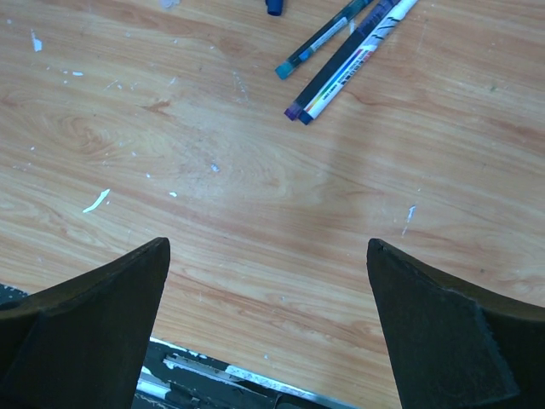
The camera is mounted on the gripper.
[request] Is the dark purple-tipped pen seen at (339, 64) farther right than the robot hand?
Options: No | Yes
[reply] Yes
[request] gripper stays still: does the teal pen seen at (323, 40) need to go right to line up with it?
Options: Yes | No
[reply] No
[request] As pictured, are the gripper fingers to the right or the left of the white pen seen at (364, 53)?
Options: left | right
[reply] left
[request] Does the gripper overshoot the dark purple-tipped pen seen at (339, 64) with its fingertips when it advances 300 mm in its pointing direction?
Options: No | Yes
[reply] Yes
